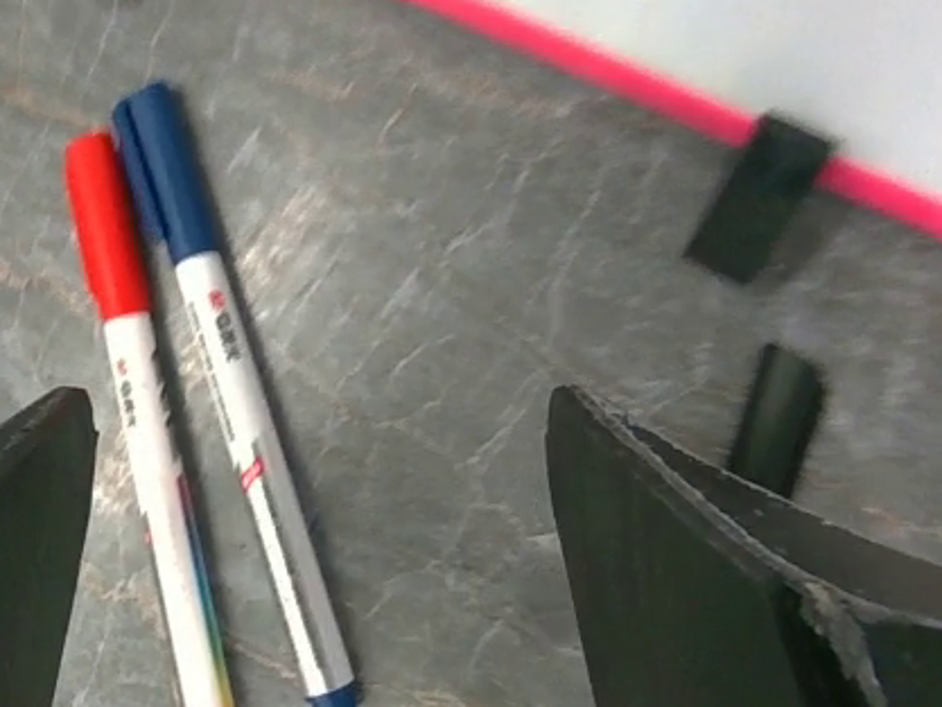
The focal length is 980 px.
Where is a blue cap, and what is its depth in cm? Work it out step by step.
Location: (147, 123)
Edges: (137, 92), (190, 256)
Size in the image = sqrt((190 - 137)^2 + (256 - 92)^2) = 172 px
Actual size: about 3.8 cm
Depth = focal length * actual size / size in the image = 980 * 3.8 / 172 = 21.7 cm
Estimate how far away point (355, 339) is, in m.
0.206
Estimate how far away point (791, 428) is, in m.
0.178
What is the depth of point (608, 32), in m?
0.170
